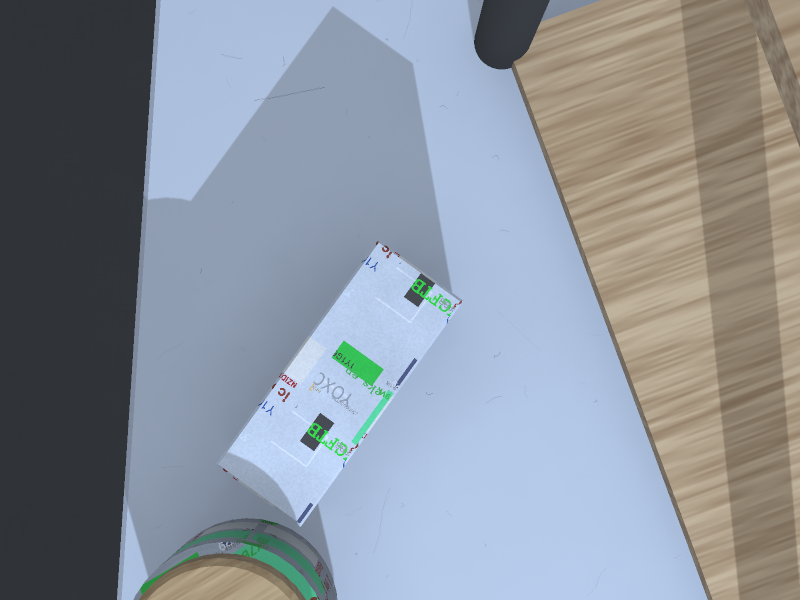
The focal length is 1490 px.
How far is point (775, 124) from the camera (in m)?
0.527
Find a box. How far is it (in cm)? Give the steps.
Location: (339, 383)
Edge pixels: (257, 495), (420, 270)
Apparent span = sqrt((420 - 257)^2 + (495 - 270)^2) = 278 px
Physical span ≈ 8.7 cm
Distance = focal length * physical span / apparent span = 1490 * 8.7 / 278 = 46.6 cm
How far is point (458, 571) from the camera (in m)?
0.532
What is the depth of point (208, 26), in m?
0.539
